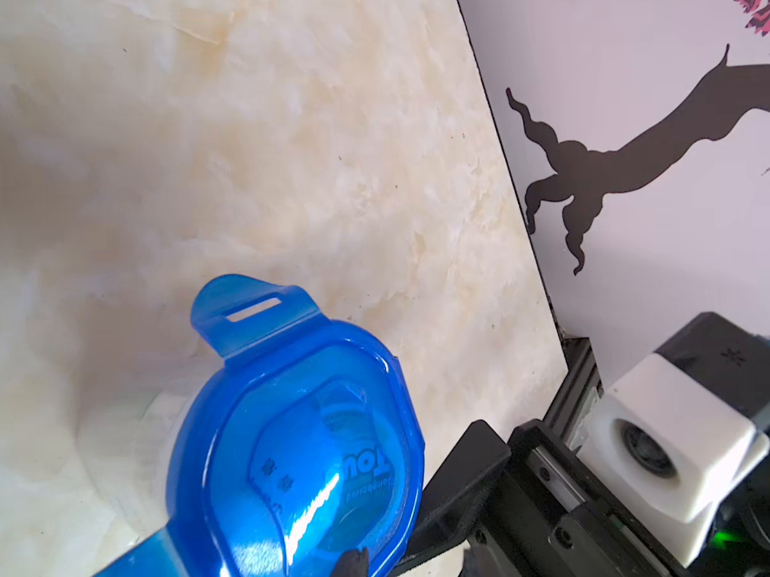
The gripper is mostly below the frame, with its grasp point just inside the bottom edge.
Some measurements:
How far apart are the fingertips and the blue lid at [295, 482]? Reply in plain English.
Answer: It measures 42 mm.
